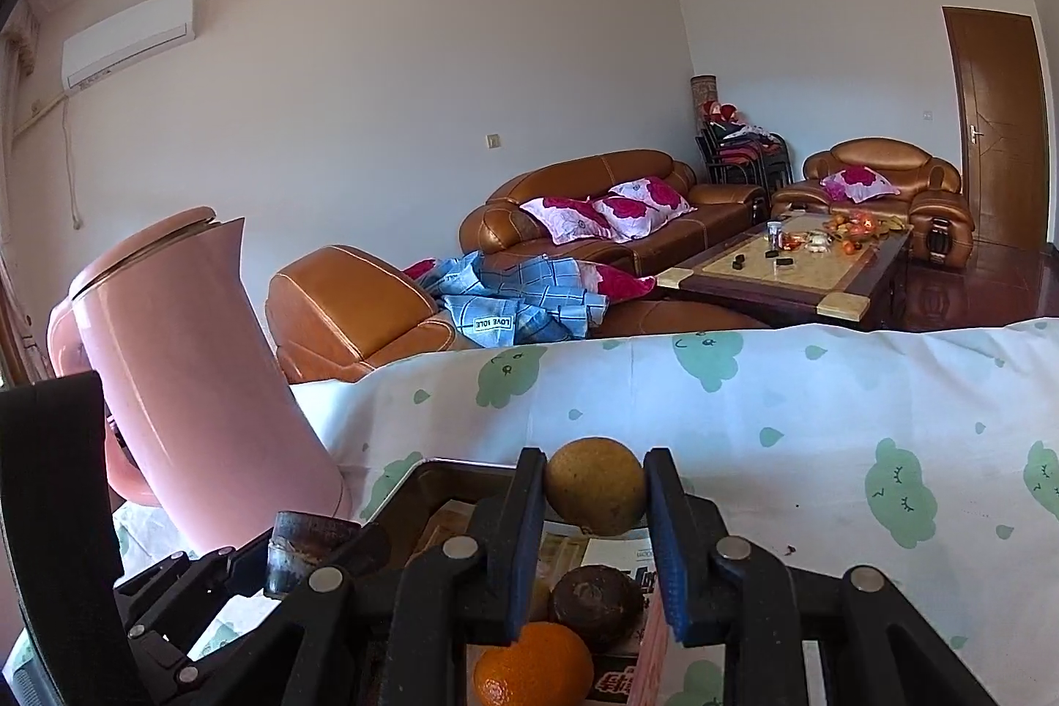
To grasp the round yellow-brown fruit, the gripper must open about 25 mm.
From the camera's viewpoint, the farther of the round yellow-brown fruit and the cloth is the cloth.
